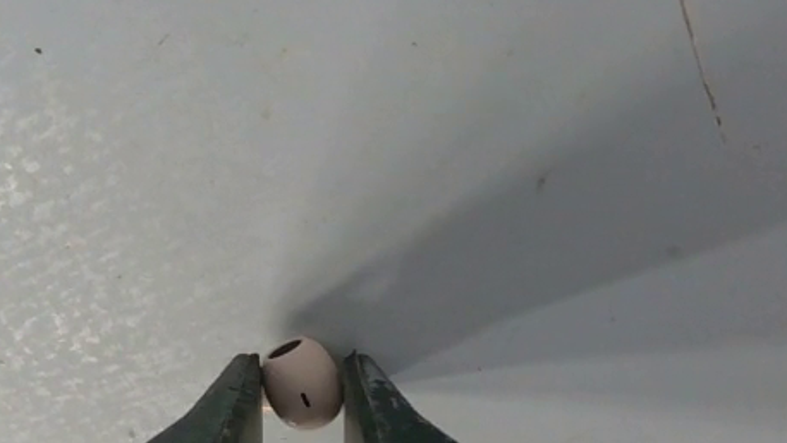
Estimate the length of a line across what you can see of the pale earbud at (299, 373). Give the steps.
Real size ~ 1.8 cm
Edge pixels: (291, 341), (313, 427)
Size in the image = sqrt((313 - 291)**2 + (427 - 341)**2) = 89 px
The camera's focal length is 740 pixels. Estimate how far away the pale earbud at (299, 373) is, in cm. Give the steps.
Distance = focal length * real size / size in the image = 740 * 1.8 / 89 = 15.0 cm
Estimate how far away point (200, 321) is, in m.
0.16
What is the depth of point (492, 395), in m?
0.14
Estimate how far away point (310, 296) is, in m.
0.14
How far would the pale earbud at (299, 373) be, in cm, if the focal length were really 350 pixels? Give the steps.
Distance = focal length * real size / size in the image = 350 * 1.8 / 89 = 7.1 cm
